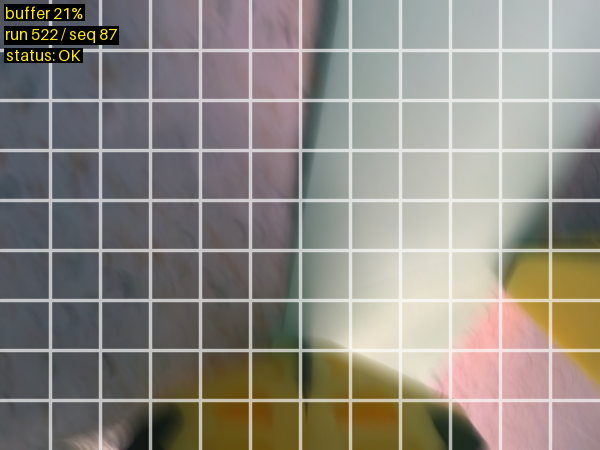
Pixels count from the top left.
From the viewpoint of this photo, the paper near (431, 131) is eighty-seven millimetres away.
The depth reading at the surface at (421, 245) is one hundred millimetres.
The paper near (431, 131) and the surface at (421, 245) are twenty-nine millimetres apart.
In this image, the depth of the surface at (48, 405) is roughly sixty-seven millimetres.
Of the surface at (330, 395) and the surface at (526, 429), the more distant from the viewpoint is the surface at (526, 429).
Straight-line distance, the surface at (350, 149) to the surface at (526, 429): two hundred ten millimetres.
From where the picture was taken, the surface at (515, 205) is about one hundred seventeen millimetres away.
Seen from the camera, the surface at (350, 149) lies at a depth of seventy-eight millimetres.
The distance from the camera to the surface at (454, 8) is seventy-seven millimetres.
